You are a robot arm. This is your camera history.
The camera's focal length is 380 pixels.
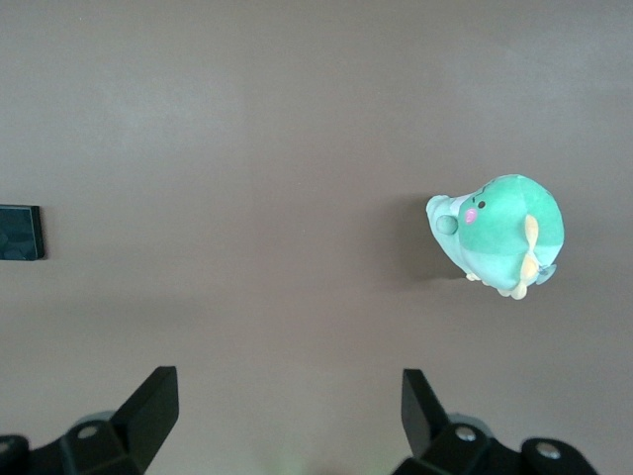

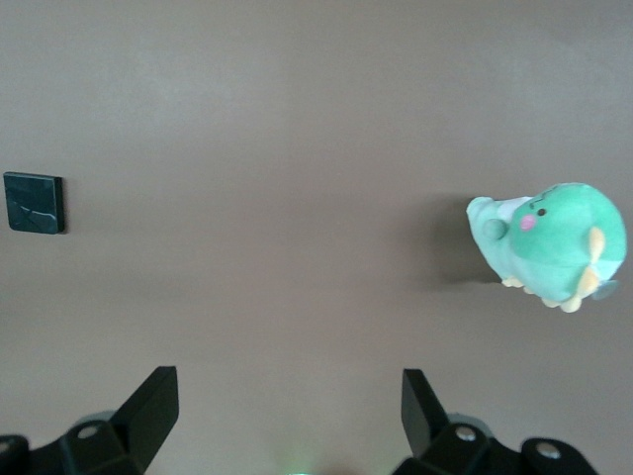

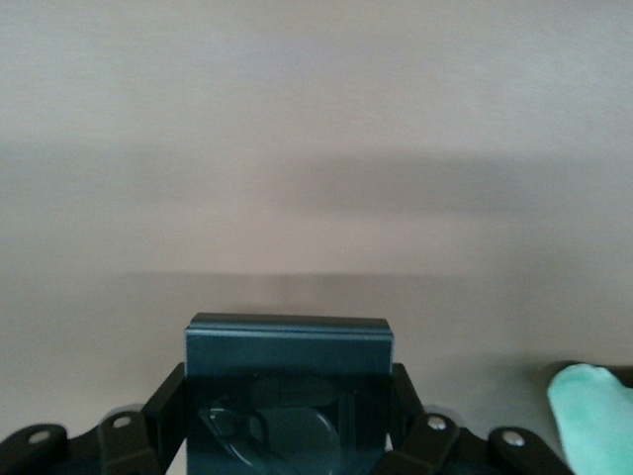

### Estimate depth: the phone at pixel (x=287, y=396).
12.8 centimeters.

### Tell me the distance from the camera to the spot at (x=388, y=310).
22.6 centimeters.

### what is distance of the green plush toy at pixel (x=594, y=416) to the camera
21.4 centimeters.

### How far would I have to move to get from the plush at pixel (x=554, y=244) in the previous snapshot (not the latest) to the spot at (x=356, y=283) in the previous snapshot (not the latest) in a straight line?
27.2 centimeters.

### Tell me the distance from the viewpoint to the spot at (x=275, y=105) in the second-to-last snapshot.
51.3 centimeters.

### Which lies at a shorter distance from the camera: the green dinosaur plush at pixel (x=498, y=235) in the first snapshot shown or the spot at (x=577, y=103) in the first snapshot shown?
The green dinosaur plush at pixel (x=498, y=235) in the first snapshot shown.

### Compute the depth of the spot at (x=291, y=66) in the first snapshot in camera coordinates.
52.1 centimeters.

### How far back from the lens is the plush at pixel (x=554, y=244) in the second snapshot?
37.5 centimeters.

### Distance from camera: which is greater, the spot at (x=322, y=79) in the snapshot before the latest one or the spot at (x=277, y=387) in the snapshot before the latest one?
The spot at (x=277, y=387) in the snapshot before the latest one.

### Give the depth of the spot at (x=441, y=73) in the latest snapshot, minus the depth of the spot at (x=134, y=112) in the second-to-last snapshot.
-33.3 centimeters.

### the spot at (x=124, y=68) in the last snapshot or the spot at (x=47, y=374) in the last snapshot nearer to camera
The spot at (x=124, y=68) in the last snapshot.

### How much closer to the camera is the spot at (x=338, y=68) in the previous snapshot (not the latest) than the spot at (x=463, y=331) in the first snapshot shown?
9.9 centimeters.

